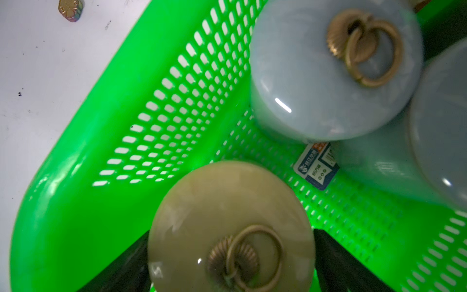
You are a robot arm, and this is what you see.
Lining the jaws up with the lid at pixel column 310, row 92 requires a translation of 1.3 in to the right and 2.9 in up.
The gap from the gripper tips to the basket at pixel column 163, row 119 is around 3.2 in.
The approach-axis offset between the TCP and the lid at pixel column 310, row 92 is 0.5 in.
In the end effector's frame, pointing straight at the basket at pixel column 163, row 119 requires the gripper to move up.
